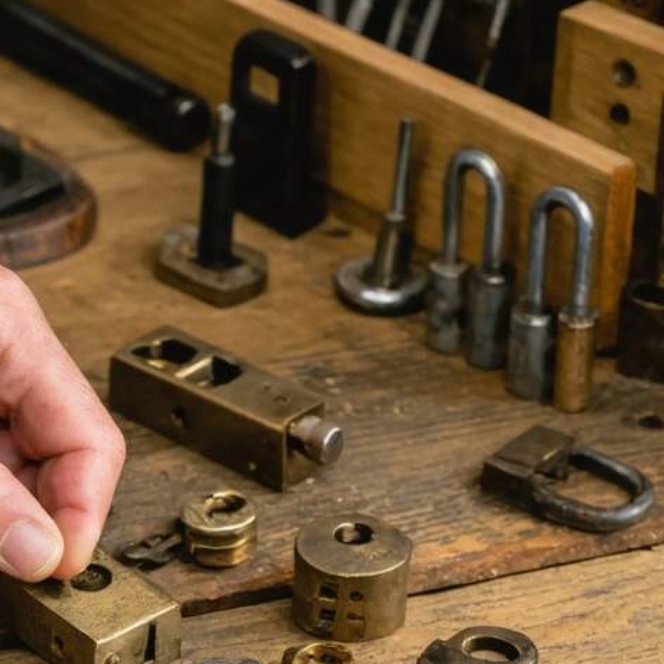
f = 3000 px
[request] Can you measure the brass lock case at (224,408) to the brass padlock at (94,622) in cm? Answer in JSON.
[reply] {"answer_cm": 12.5}
